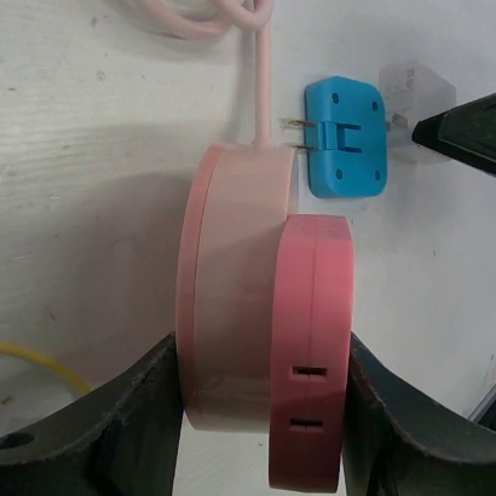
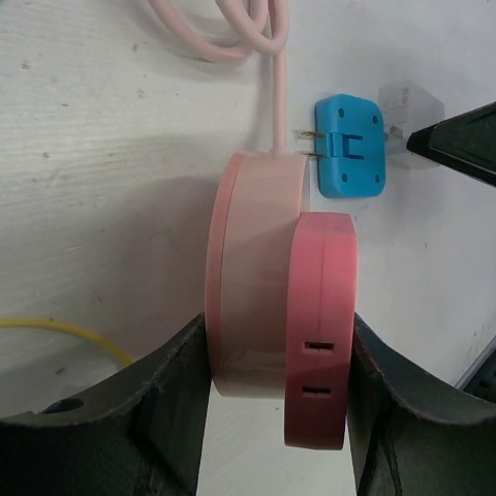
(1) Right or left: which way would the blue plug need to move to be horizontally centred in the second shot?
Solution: left
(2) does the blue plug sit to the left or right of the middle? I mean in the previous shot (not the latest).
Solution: right
